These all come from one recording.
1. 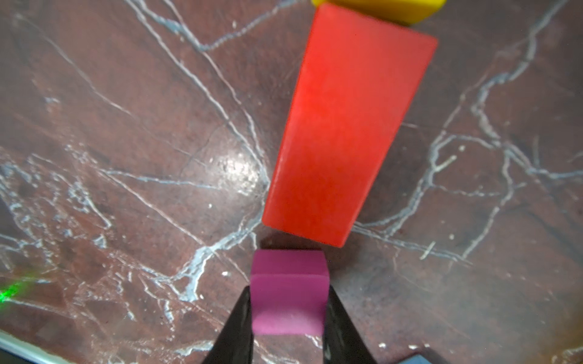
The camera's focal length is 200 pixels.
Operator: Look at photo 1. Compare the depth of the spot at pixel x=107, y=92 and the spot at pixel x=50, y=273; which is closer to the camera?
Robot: spot at pixel x=107, y=92
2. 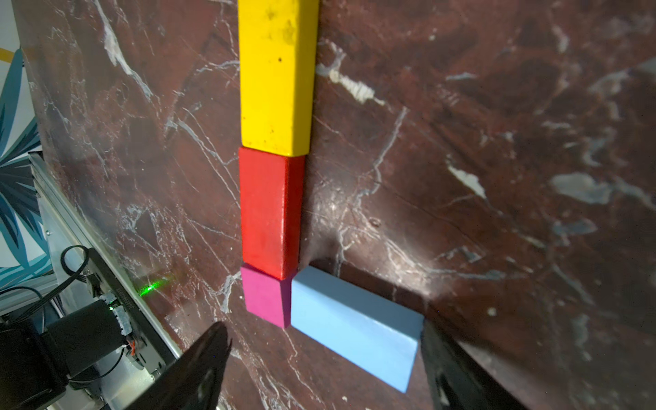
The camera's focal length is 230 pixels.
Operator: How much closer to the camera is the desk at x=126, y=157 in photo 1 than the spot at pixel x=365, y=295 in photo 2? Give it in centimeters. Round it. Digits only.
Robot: 2
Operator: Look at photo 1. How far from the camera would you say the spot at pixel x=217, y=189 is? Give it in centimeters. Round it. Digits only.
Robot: 9
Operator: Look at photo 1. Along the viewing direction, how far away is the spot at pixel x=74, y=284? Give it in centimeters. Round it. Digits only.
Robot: 12
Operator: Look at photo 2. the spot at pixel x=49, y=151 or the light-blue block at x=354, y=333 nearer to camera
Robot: light-blue block at x=354, y=333
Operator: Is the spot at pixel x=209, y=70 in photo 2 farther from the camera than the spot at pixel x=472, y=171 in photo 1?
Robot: Yes.
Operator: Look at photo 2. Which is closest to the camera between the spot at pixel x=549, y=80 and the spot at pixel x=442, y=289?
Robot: spot at pixel x=549, y=80
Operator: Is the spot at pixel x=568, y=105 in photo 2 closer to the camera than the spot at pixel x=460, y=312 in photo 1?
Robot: Yes.
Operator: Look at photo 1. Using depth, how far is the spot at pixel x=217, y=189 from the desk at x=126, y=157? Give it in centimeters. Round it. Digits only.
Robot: 4
